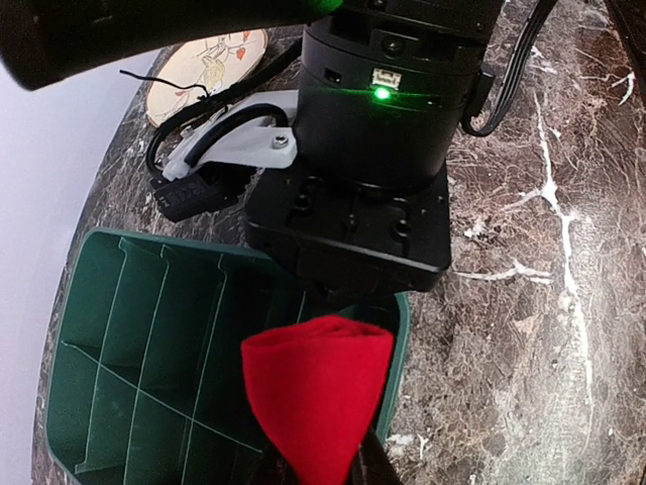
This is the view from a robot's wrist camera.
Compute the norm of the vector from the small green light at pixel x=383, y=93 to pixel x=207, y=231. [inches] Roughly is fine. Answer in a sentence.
The Euclidean distance from the small green light at pixel x=383, y=93 to pixel x=207, y=231 measures 11 inches.
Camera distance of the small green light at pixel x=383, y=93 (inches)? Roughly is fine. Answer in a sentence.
From where the picture was taken, the small green light at pixel x=383, y=93 is about 3 inches away.
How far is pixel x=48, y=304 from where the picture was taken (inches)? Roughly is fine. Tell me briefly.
The distance from the camera to pixel x=48, y=304 is 17 inches.
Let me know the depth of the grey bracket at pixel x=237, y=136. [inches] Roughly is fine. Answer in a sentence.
The camera depth at the grey bracket at pixel x=237, y=136 is 5 inches.
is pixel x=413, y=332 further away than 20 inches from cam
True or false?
false
